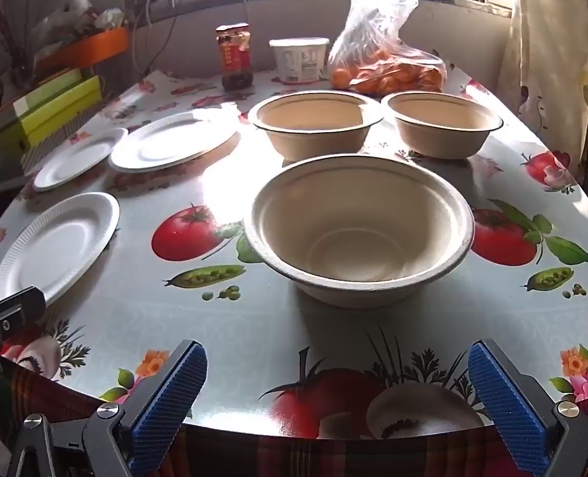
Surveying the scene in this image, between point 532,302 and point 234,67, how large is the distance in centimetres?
61.2

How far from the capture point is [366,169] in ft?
0.72

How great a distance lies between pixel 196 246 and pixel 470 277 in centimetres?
19.7

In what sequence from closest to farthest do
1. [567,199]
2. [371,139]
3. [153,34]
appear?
[567,199] → [371,139] → [153,34]

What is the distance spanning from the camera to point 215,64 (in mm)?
728

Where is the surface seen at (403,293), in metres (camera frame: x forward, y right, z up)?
(0.141, 0.052, -0.026)

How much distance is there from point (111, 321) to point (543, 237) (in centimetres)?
33.7

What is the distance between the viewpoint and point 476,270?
0.18m

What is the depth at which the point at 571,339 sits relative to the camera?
131 millimetres

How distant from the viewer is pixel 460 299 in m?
0.17

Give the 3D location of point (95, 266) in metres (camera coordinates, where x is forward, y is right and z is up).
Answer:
(0.228, -0.169, -0.021)

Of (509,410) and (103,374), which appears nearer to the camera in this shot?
(509,410)

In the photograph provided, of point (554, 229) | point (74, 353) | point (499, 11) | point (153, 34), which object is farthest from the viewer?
point (153, 34)

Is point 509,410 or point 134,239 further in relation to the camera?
point 134,239

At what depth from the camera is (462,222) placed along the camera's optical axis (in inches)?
6.12

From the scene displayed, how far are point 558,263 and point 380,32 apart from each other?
0.47m

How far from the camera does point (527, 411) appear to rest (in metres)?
0.06

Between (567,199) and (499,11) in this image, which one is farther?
(499,11)

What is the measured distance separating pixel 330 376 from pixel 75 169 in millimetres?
452

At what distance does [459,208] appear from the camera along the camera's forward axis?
165mm

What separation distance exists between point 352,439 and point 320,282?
0.07 metres

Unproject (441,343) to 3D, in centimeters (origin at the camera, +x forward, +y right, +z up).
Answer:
(15.1, 7.9, -5.7)

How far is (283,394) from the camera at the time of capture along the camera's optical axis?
0.14 meters
